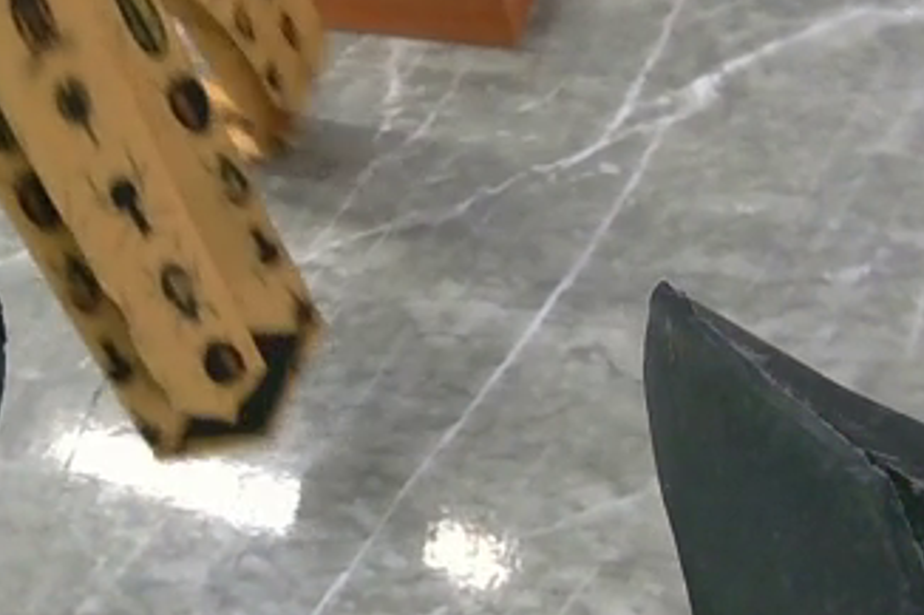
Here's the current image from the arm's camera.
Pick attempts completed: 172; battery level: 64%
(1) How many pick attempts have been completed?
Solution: 172 pick attempts have been completed.
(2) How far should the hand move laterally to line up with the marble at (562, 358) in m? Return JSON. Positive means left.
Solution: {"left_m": -0.087}
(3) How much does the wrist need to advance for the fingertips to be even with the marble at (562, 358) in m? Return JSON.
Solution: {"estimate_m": 0.151}
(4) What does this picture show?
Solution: A tan object with dark spots is seen above a shiny grey marble-look surface with white veins, with a dark pointed gripper finger at the right and part of a reddish-brown object at the top.
